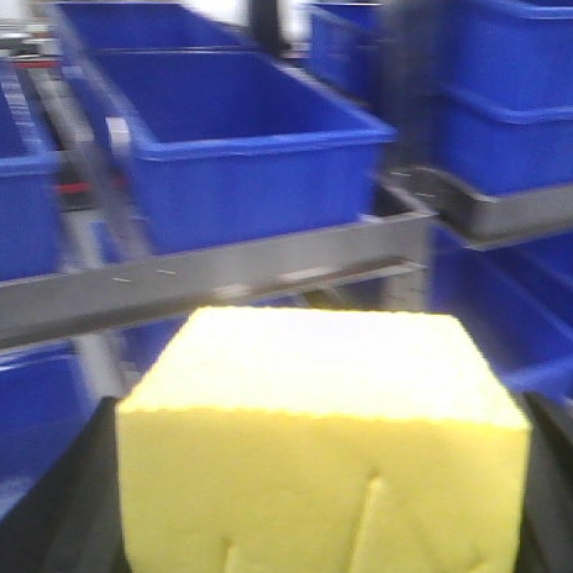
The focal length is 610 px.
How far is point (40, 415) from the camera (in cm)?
121.9
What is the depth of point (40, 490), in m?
0.085
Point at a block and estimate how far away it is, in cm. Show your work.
Position in the image: (304, 447)
Endpoints: (119, 447), (527, 447)
Size in the image = 527 - 119 = 408 px
Physical size ≈ 5.2 cm
Distance = focal length · physical size / size in the image = 610 · 5.2 / 408 = 7.8 cm
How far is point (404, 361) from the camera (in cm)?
9.1
